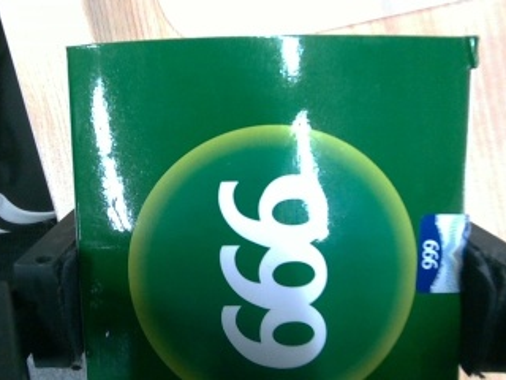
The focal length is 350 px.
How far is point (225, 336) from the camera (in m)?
0.069
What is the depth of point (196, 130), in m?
0.065
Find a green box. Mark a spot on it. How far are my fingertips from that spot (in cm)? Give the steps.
Where the fingertips would meet: at (252, 209), depth ≈ 11.2 cm
Green box: at (269, 148), depth ≈ 6.5 cm
Forward = object depth - fingertip depth = 6.5 - 11.2 = -4.7 cm
Right of the fingertips ≈ -0.1 cm
Down from the fingertips ≈ -1.4 cm
Distance = √(forward² + right² + down²) = √((-4.7)² + (-0.1)² + (-1.4)²) = 4.9 cm
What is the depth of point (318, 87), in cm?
6.4
